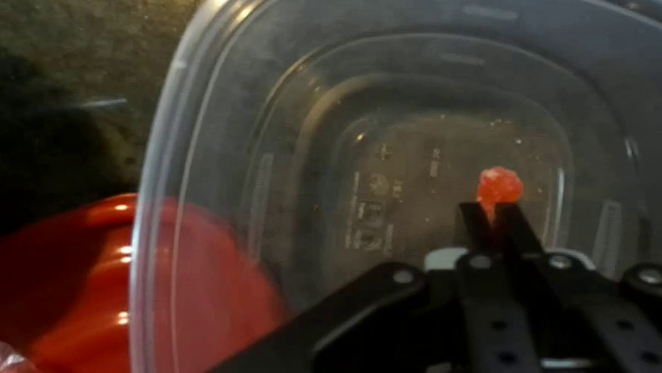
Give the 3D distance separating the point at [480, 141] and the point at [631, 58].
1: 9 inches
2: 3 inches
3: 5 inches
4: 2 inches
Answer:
2
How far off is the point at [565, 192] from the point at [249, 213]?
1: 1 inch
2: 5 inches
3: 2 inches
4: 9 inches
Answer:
2
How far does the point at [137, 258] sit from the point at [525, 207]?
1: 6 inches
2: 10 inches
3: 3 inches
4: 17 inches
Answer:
1
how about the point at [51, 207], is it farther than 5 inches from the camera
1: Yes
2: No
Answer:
1
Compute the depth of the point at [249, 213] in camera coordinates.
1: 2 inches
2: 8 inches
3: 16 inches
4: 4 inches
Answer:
2
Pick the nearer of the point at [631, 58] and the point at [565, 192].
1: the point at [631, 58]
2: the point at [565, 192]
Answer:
1
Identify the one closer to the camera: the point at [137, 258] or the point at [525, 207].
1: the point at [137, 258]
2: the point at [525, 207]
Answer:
1
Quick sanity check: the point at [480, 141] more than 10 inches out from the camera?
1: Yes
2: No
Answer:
2
